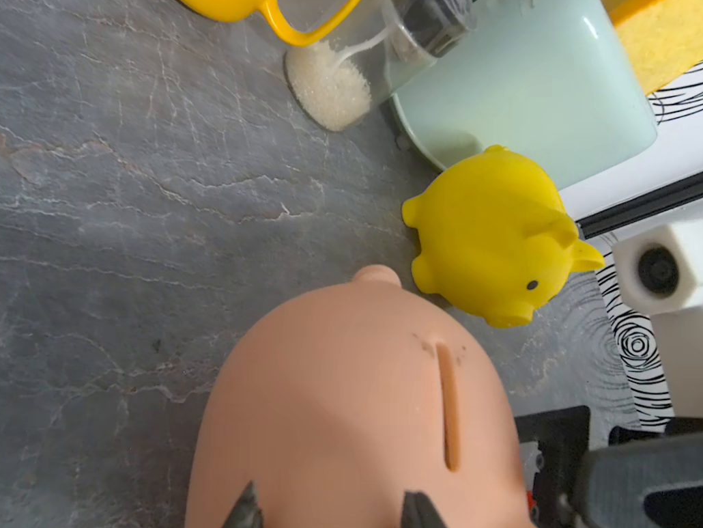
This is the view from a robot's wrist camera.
Would pulling the pale pink piggy bank seen at (358, 408) toward the yellow piggy bank seen at (499, 257) mean dragging it to the right in the image?
=> yes
If the photo were rotated 90 degrees counterclockwise, would the yellow piggy bank seen at (499, 257) appear below or above the pale pink piggy bank seen at (358, 408)?
=> above
Considering only the yellow piggy bank seen at (499, 257) and the pale pink piggy bank seen at (358, 408), is the yellow piggy bank seen at (499, 257) in the background or the foreground?
=> the background
